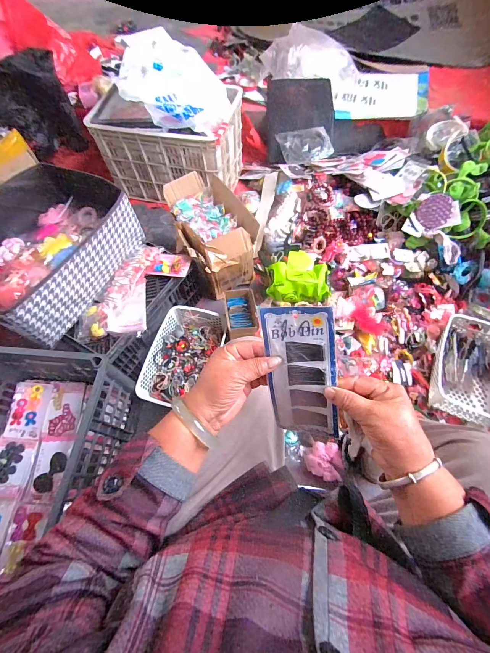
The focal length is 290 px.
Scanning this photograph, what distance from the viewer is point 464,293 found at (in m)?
1.00

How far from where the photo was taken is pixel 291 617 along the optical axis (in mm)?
189

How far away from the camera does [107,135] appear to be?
3.365 ft

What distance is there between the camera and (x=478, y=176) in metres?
1.00

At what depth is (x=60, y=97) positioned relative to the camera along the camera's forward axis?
4.065ft

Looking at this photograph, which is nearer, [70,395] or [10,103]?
[70,395]

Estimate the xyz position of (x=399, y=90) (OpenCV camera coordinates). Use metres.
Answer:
(0.709, -1.083, 1.343)

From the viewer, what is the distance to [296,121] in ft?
4.09

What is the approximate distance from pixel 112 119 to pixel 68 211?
1.340 feet

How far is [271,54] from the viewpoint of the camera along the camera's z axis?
4.318ft

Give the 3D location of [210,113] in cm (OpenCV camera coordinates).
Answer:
(-11.9, -73.0, 100.3)

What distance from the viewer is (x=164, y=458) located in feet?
0.99

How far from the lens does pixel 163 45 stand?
99.2 centimetres

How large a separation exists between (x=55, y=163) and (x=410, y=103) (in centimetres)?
159.0

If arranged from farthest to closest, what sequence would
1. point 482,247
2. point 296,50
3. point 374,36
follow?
1. point 374,36
2. point 296,50
3. point 482,247

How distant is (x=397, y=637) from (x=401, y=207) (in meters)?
1.14

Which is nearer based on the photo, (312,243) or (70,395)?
(70,395)

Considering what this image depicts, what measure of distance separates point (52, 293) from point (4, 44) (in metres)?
1.24

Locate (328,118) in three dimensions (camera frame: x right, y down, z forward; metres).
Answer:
(0.354, -0.879, 1.235)

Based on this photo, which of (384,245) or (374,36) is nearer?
(384,245)

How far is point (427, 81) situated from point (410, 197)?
2.794 ft

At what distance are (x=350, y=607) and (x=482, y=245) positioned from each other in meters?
1.17

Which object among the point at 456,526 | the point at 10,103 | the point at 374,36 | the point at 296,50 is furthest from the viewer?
the point at 374,36
